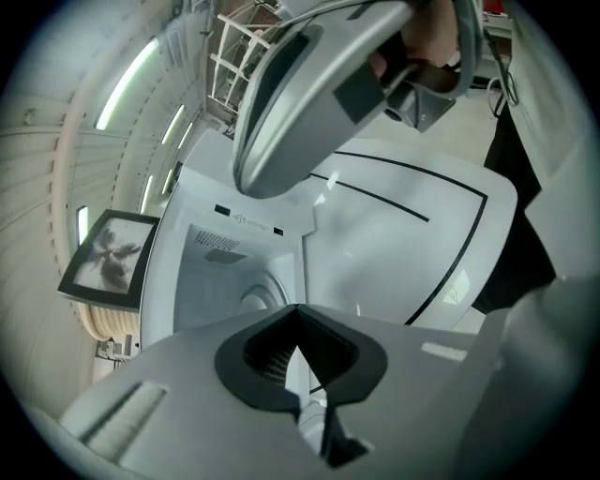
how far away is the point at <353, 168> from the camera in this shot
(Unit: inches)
Approximately 10.7 in.

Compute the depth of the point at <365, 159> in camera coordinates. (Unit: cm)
Approximately 25.6 cm.

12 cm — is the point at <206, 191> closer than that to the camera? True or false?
False.

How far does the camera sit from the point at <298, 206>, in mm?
Approximately 268 mm.

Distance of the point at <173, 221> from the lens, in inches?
Approximately 4.9 in.

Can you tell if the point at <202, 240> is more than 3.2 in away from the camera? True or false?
True.

